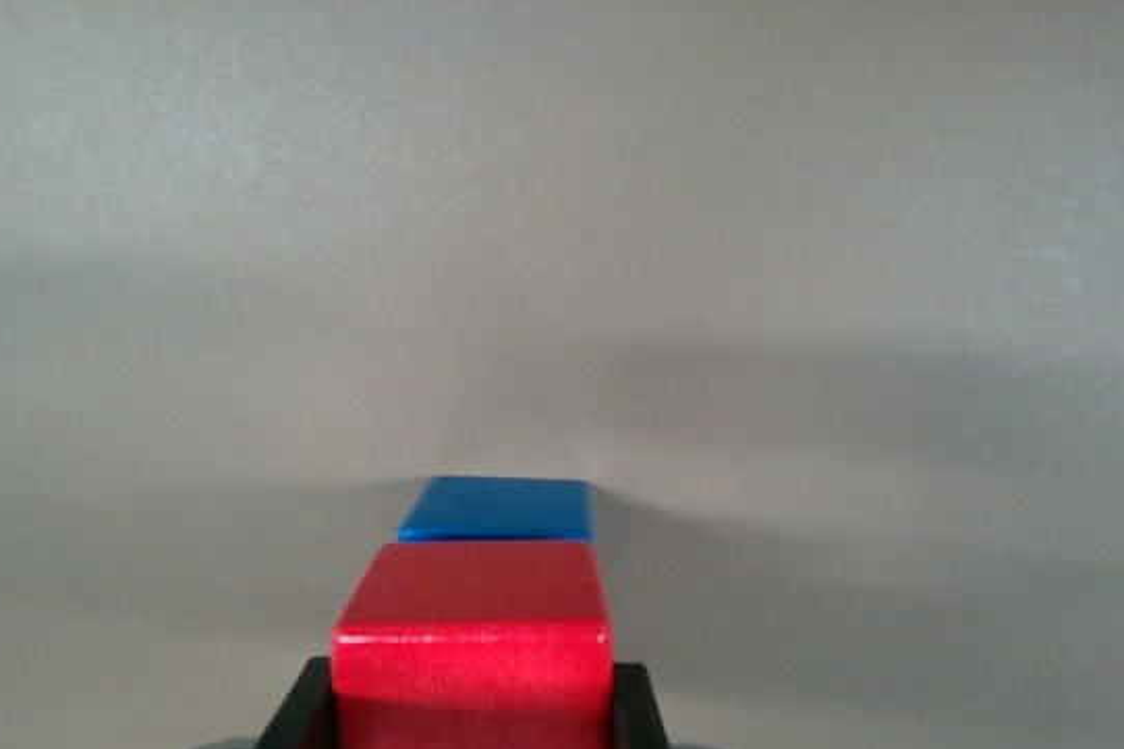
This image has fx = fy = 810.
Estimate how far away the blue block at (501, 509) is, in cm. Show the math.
Actual span ≈ 4.7 cm
Opposite edges: (411, 509), (589, 509)
Span in the image = 589 - 411 = 178 px
Depth = focal length × actual span / span in the image = 810 × 4.7 / 178 = 21.4 cm
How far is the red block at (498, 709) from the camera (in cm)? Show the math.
Actual span ≈ 4.7 cm
Opposite edges: (336, 709), (608, 709)
Span in the image = 608 - 336 = 272 px
Depth = focal length × actual span / span in the image = 810 × 4.7 / 272 = 14.0 cm
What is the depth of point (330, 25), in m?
0.224
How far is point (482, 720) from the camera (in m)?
0.139
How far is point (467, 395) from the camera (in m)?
0.240
